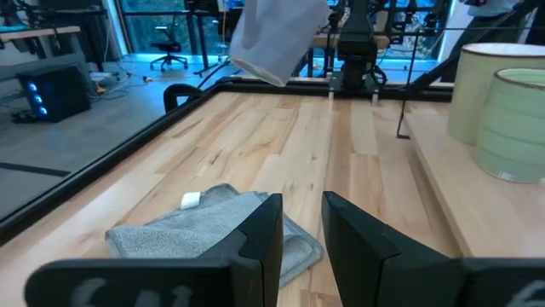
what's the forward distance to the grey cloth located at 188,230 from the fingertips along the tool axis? 13.9 cm
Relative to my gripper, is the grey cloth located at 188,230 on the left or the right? left
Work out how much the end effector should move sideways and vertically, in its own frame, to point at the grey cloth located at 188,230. 9.8 cm to the left, 11.0 cm down
